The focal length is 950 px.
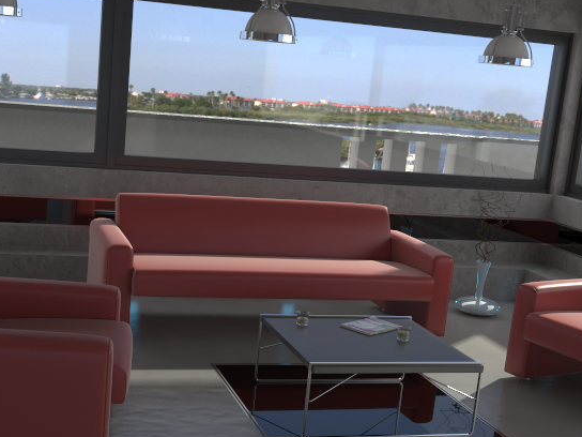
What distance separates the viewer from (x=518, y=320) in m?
6.37

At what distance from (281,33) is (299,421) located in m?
2.57

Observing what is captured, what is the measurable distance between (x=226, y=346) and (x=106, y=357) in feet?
8.08

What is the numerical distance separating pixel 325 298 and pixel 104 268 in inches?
62.4

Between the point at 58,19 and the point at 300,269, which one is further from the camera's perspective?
the point at 58,19

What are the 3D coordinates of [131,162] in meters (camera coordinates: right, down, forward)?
(-1.35, -0.47, 7.97)

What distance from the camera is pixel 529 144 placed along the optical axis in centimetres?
918

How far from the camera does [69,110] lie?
779 cm

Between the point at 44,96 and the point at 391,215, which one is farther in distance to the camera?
the point at 391,215

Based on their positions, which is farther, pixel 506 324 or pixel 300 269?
pixel 506 324

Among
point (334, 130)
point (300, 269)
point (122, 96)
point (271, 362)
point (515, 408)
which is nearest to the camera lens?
point (515, 408)

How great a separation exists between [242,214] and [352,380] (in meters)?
1.88

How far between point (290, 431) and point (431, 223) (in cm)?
410

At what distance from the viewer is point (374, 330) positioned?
18.7ft

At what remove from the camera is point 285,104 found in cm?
836

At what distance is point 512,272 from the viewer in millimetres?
8838

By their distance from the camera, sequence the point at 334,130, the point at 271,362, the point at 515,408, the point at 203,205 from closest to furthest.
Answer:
the point at 515,408, the point at 271,362, the point at 203,205, the point at 334,130

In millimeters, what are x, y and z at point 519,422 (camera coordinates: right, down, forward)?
(1353, 1208, 5621)

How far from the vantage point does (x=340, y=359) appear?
5082 millimetres

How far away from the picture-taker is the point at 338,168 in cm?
856

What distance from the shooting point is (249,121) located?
27.2ft

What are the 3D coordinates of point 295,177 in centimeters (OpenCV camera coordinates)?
(4, -36, 843)

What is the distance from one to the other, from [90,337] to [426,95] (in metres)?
5.31
